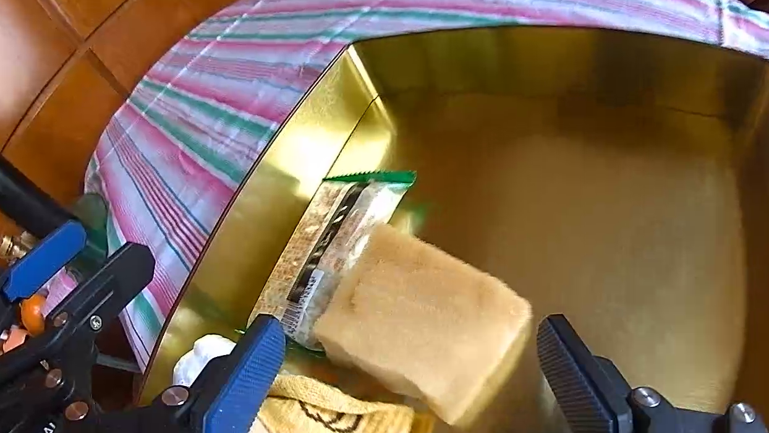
spatial distance the striped cloth @ 169,164 to the yellow sponge block @ 412,315:
345 millimeters
